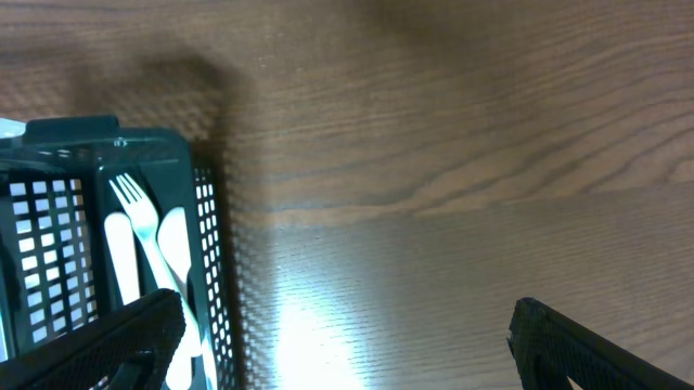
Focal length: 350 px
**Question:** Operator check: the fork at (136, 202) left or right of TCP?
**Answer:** left

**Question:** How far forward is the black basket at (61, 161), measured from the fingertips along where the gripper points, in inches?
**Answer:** 6.5 in

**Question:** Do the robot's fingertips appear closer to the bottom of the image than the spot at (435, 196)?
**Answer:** yes

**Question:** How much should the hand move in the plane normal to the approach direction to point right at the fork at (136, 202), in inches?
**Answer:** 6.8 in left and 2.2 in down

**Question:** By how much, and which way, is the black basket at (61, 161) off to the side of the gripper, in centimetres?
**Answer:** 20.4 cm left

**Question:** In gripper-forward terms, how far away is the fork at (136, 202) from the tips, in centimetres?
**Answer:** 18.6 cm

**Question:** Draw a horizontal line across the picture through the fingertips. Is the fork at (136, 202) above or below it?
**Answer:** above

